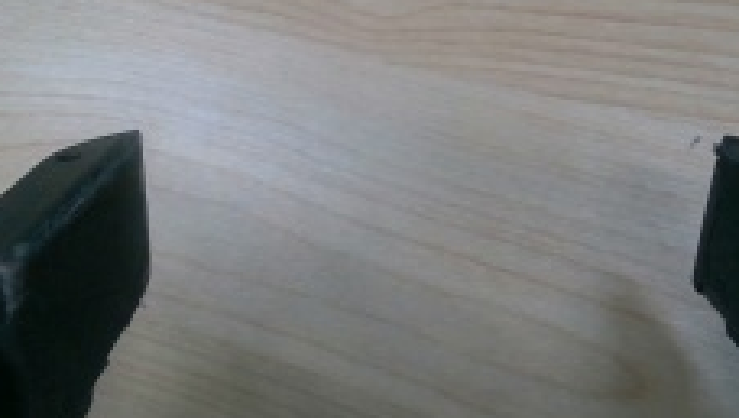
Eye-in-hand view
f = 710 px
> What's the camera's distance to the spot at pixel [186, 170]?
About 12.9 cm.
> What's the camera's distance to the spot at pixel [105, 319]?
About 8.3 cm.
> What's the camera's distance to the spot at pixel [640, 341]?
About 11.2 cm.
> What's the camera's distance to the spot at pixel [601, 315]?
About 11.4 cm.
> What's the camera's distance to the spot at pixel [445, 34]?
About 14.0 cm.
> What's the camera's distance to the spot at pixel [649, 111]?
About 13.0 cm.
